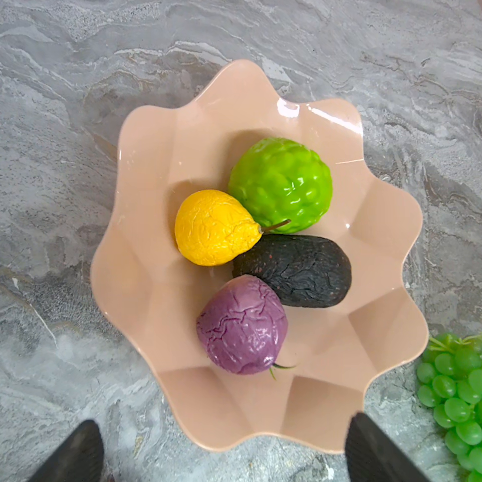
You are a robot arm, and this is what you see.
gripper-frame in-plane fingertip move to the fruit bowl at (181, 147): Left 1.1 inches, up 1.4 inches
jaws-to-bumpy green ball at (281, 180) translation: Right 1.6 inches, up 0.9 inches, forward 6.1 inches
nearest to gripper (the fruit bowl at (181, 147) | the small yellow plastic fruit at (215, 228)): The small yellow plastic fruit
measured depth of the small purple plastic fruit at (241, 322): 7.9 inches
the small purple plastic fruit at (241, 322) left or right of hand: Right
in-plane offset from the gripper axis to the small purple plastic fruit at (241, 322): Right 0.5 inches, down 1.7 inches
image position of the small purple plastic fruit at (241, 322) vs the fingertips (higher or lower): Higher
